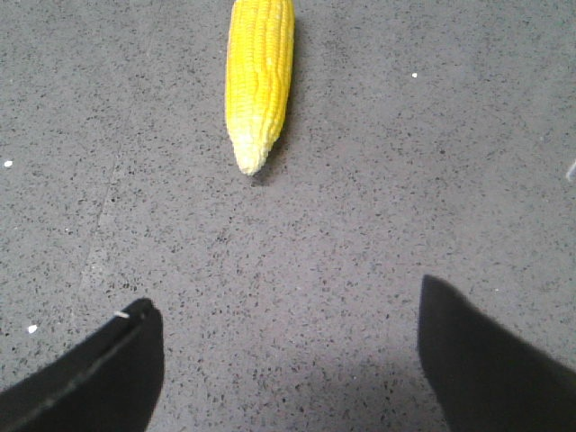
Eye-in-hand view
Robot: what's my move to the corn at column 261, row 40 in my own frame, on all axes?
Left by 2.2 centimeters, up by 7.0 centimeters and forward by 24.8 centimeters.
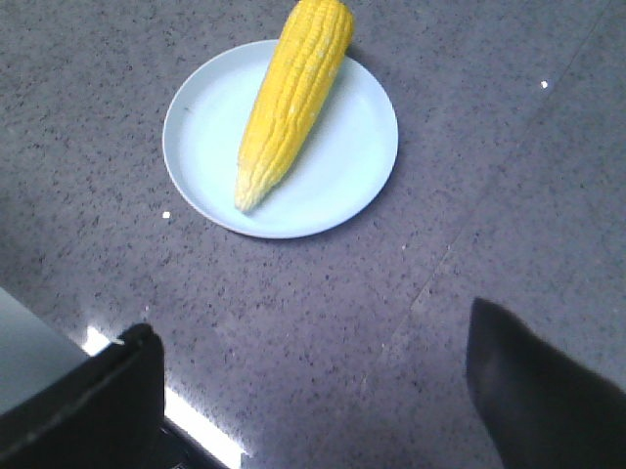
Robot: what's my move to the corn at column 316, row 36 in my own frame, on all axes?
Left by 0.0 centimeters, up by 7.5 centimeters and forward by 28.8 centimeters.
